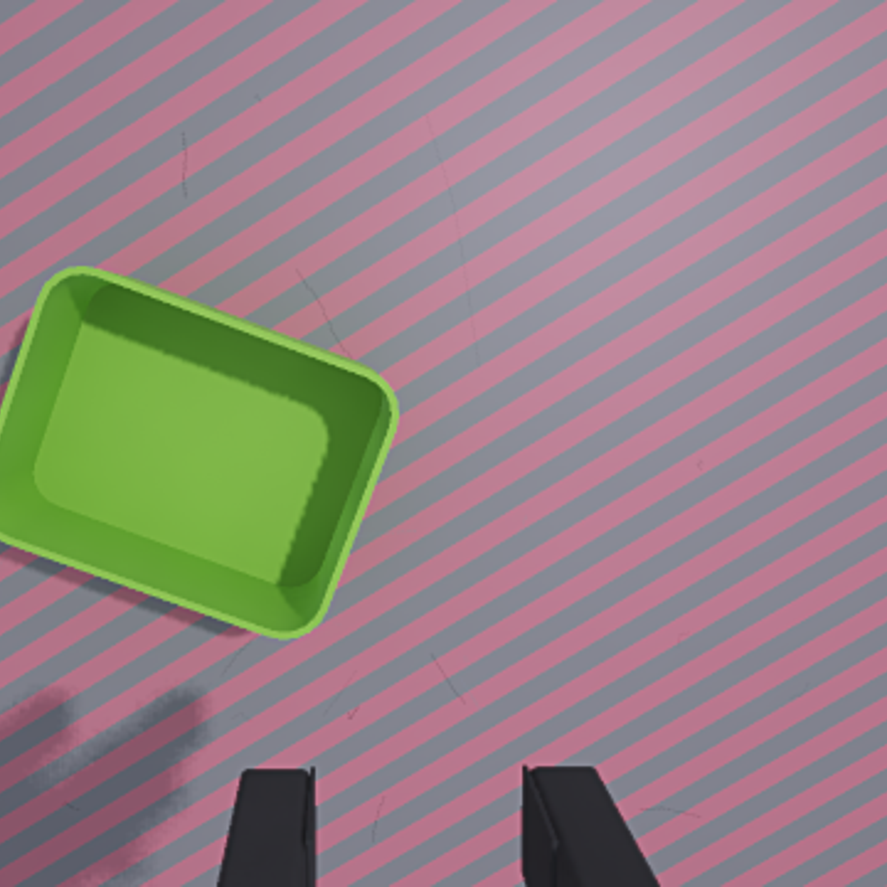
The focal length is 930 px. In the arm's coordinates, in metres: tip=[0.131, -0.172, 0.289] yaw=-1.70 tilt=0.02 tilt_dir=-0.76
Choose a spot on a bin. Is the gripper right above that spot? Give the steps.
Bin: at (186, 452)
Spot straight below the gripper: (365, 527)
Gap right in the picture: about -0.060 m
Gap up in the picture: about 0.027 m
Picture right, in the arm's axes = (cos(yaw), sin(yaw)) = (cos(-1.70), sin(-1.70)) = (-0.129, -0.992)
Picture up, in the arm's axes = (-sin(yaw), cos(yaw)) = (0.992, -0.129)
Move = gap right * picture right + gap up * picture up = -0.060 * (-0.129, -0.992) + 0.027 * (0.992, -0.129) = (0.035, 0.056) m
New position = tip + move = (0.131, -0.172) + (0.035, 0.056) = (0.166, -0.116) m
Length of the move = sqrt(0.035^2 + 0.056^2) = 0.066 m
Lined up (within 0.02 m)? 0.066 >= 0.02, so no
